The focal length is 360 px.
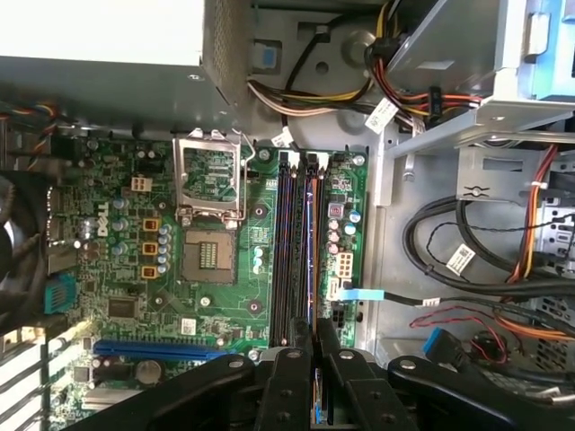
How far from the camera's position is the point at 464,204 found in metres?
0.259

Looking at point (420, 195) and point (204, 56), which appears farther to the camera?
point (420, 195)

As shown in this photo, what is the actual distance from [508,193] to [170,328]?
0.265 m

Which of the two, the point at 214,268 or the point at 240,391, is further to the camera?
the point at 214,268

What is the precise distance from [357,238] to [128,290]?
18.2cm

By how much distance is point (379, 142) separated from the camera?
0.279 m

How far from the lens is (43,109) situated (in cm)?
20.9

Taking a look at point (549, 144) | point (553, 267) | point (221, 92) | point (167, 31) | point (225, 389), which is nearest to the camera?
point (225, 389)

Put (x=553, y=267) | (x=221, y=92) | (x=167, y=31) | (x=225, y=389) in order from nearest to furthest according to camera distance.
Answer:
1. (x=225, y=389)
2. (x=167, y=31)
3. (x=221, y=92)
4. (x=553, y=267)

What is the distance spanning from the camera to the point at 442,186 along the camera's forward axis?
0.944 ft

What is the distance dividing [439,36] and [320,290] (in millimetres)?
186

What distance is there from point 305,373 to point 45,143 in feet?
0.788

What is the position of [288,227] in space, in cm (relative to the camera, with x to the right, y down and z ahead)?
(0.1, 0.6, 27.0)

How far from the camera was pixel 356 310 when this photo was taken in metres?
0.281

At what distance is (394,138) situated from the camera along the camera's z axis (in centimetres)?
27.6

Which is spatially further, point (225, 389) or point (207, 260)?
point (207, 260)

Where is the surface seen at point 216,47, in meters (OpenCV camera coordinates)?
(-0.031, -0.074, 0.152)

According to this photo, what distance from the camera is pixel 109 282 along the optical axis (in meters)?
0.279

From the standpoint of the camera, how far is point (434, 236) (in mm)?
292

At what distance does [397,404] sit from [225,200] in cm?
21.2

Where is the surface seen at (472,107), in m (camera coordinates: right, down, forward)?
(0.135, -0.082, 0.259)

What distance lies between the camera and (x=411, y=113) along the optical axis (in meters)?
0.243

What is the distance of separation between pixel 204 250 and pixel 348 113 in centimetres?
15.6
